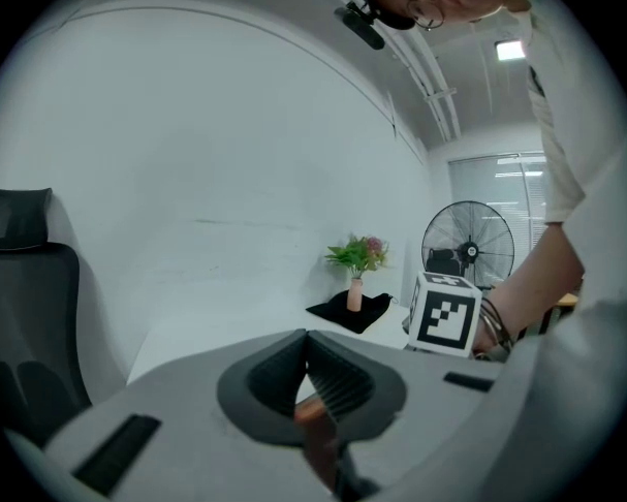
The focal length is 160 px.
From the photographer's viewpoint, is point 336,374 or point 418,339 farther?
point 418,339

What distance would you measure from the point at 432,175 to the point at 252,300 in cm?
286.5

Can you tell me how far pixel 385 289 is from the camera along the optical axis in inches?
39.84

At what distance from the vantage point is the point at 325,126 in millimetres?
633

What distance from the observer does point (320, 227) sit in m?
0.624

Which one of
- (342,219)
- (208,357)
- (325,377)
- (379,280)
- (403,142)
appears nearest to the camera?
(208,357)

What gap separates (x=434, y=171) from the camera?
1935 millimetres

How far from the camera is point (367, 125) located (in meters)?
0.856

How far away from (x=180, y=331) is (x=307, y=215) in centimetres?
56.4

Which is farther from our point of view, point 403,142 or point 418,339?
point 403,142

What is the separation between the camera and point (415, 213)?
4.540 ft

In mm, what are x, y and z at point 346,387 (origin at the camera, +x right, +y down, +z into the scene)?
(18, 72, 65)

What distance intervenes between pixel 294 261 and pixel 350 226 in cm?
34.6

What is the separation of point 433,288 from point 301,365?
0.453ft

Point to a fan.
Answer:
(468, 242)

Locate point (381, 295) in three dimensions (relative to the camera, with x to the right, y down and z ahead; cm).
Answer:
(31.9, 21.0, 68.1)

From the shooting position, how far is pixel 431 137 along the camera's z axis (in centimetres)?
188.7

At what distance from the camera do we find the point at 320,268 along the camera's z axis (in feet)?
2.078
